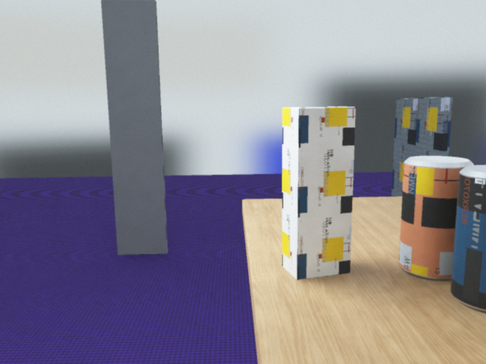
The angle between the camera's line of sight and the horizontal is 10 degrees.
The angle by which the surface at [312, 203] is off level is 90 degrees.
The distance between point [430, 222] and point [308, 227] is 12.0 centimeters.
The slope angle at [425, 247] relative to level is 90 degrees.
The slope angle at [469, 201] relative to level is 90 degrees.
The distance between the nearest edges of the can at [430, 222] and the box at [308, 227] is 5.6 centimeters.
